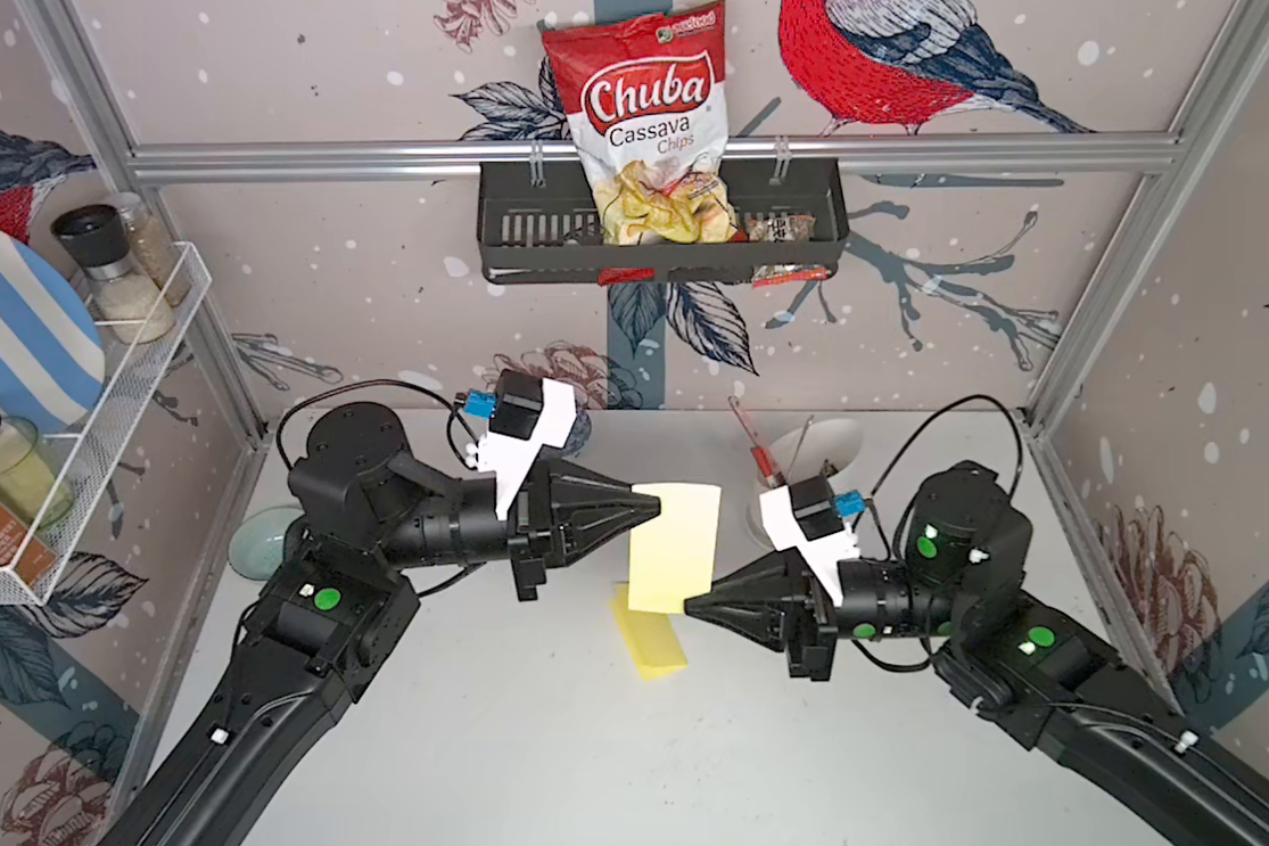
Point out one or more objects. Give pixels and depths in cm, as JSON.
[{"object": "black cap salt shaker", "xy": [136, 314], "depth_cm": 84.7}]
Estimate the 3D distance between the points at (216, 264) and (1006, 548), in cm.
99.9
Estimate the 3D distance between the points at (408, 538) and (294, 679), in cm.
11.3
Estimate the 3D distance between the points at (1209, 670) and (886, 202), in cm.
66.9
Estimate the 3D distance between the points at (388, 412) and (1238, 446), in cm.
90.2
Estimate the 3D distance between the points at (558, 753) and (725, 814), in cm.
19.3
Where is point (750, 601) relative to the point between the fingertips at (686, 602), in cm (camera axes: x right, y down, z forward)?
4.2, -0.5, -3.0
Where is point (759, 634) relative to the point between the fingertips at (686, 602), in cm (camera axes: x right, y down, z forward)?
5.4, 2.3, -0.4
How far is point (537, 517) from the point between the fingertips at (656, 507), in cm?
9.1
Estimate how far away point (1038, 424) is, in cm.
126.2
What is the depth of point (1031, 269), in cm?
112.0
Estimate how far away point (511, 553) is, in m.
0.519
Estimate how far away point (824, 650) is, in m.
0.572
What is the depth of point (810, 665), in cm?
58.6
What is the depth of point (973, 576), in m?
0.530
